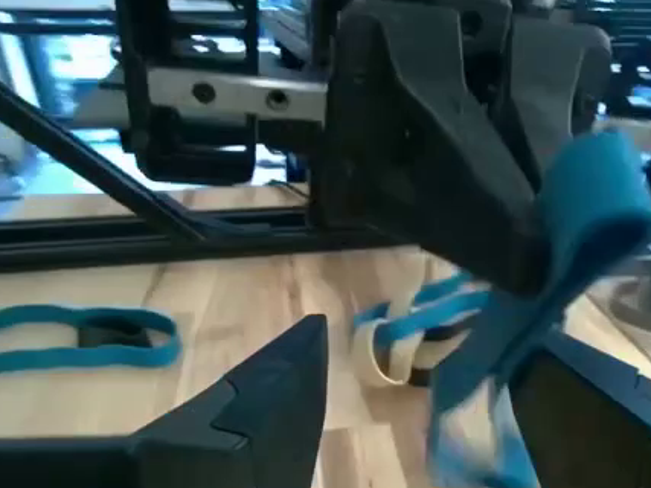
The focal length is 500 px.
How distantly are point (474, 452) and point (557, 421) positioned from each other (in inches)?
8.86

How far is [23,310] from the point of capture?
398mm

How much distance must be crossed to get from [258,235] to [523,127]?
39.6 cm

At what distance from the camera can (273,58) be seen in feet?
0.50

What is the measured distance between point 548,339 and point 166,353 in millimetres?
310

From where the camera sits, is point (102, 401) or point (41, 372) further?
point (41, 372)

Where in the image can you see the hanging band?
[572,235]

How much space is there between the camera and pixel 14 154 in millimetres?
3277

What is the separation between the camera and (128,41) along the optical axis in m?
0.13

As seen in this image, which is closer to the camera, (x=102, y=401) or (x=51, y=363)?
(x=102, y=401)

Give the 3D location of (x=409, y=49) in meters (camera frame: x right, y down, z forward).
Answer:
(0.020, -0.046, 0.115)

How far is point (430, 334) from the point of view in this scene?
1.178 feet

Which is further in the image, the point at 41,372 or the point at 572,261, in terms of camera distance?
the point at 41,372

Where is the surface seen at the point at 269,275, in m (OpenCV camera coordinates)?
(-0.050, 0.028, 0.456)

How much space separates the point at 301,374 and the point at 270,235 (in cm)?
41.1

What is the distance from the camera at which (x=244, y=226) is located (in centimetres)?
49.1

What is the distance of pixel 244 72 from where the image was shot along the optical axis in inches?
5.64

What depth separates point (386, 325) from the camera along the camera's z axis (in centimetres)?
33.3
